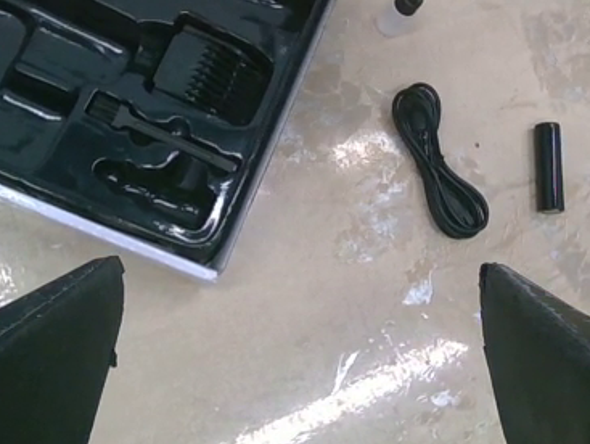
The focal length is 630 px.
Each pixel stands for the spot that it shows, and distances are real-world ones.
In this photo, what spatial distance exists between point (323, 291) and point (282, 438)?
0.089m

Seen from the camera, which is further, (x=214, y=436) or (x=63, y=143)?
(x=214, y=436)

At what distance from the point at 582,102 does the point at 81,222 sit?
1.239 feet

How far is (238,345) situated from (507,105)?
0.258 m

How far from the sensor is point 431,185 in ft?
1.375

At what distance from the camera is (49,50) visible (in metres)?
0.361

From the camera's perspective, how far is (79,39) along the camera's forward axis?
0.363 m

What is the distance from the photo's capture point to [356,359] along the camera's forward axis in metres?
0.399

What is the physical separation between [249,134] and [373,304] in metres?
0.141

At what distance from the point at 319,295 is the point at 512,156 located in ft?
0.584

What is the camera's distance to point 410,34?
0.441 metres

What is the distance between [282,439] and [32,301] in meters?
0.292

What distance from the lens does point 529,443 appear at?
11.2cm

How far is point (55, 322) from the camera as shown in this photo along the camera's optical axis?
0.115 m

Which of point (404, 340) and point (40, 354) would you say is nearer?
point (40, 354)

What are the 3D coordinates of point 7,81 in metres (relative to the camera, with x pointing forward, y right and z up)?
(0.356, -0.162, 0.080)

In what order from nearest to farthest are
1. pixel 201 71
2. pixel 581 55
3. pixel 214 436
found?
1. pixel 201 71
2. pixel 214 436
3. pixel 581 55

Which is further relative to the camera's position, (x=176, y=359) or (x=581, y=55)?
(x=581, y=55)

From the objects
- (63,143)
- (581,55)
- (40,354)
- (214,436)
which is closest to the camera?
(40,354)

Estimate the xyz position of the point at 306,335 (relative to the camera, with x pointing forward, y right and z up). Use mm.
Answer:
(393, 8, -69)

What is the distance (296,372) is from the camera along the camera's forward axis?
38.9cm

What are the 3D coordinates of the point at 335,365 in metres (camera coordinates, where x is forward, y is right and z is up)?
(0.395, 0.025, -0.088)

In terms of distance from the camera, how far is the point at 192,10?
1.146 ft
